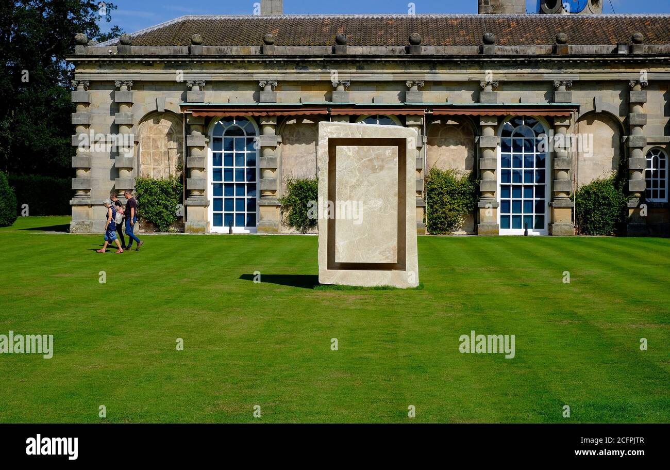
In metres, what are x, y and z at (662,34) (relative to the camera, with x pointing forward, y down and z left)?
(36.28, -9.17, -14.99)

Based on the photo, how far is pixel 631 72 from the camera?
113 feet

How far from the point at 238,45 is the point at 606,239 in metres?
18.1

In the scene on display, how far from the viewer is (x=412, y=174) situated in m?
17.1

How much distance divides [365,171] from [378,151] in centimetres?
52

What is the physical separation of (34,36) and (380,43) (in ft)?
88.7

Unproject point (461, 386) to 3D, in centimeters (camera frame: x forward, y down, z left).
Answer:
(954, 183, -152)

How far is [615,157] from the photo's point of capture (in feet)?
115

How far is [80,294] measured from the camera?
16219mm

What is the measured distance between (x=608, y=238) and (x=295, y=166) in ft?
44.6

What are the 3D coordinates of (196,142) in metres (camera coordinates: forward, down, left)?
(34.75, -4.05, 6.10)

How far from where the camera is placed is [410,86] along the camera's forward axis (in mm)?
34531

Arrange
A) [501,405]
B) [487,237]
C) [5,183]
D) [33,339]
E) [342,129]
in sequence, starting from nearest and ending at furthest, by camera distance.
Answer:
[501,405], [33,339], [342,129], [487,237], [5,183]

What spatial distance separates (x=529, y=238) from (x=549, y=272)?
39.5 feet

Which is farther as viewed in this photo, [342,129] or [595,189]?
[595,189]

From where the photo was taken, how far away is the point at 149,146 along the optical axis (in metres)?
35.6

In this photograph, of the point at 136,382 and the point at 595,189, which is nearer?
the point at 136,382

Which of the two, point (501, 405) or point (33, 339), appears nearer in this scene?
point (501, 405)

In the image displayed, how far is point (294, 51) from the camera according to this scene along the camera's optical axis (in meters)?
34.6

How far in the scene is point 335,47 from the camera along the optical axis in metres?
34.4

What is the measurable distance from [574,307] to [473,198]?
20.4m

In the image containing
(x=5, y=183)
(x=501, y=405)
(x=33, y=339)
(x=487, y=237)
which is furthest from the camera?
(x=5, y=183)

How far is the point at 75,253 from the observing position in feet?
80.8
